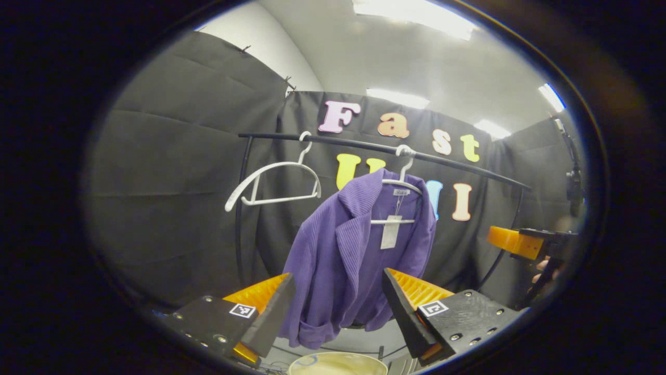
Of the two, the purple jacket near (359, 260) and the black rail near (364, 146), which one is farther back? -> The black rail.
